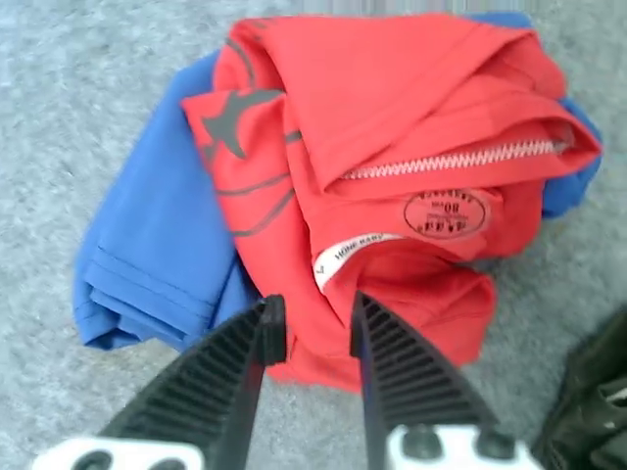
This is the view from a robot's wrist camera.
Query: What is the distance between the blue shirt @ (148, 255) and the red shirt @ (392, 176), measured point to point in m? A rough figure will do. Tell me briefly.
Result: ~0.11 m
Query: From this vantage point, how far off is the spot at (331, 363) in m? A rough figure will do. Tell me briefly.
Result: Depth: 0.20 m.
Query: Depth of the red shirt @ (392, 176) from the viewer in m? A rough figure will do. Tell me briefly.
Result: 0.17 m or so.
